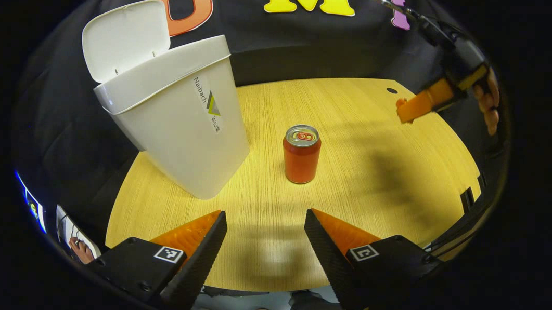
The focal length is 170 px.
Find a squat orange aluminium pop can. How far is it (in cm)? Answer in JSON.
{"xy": [302, 143], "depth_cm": 23.2}
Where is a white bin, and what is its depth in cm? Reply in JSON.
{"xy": [166, 91], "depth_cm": 15.2}
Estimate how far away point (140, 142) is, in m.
0.161
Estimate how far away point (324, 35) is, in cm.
44.7
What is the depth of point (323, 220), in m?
0.119
